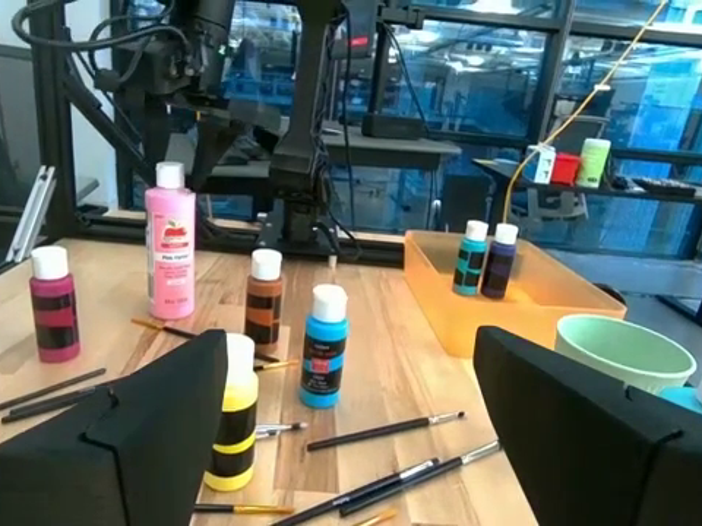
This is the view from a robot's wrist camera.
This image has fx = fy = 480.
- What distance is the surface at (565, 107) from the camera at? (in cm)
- 349.5 cm
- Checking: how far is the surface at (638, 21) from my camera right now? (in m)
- 3.530 m
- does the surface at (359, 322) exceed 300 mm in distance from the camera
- Yes
